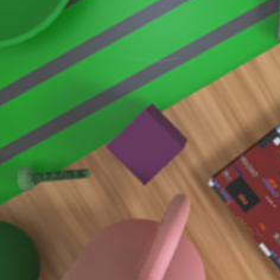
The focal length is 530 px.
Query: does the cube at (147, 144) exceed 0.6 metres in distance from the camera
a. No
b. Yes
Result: a.
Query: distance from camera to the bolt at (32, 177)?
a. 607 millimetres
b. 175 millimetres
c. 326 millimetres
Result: c.
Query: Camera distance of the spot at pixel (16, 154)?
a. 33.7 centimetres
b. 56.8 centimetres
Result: a.
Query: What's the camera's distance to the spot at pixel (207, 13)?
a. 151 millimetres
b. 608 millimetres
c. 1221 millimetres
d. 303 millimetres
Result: d.
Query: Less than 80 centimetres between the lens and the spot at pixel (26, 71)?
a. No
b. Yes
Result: b.
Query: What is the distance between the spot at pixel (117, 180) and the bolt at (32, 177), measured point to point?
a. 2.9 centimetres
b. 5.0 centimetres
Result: b.
